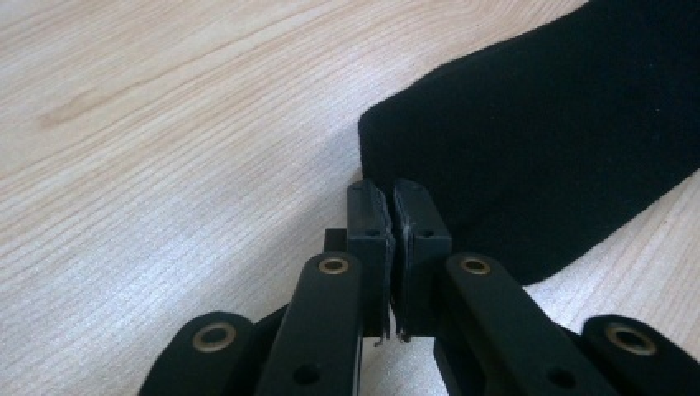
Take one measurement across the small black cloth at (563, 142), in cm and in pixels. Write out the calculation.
True span ≈ 8.5 cm
Edges: (503, 42), (615, 229)
Apparent span = sqrt((615 - 503)^2 + (229 - 42)^2) = 218 px
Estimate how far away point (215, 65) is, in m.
0.14
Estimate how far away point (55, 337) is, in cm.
9.9
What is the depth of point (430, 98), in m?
0.12
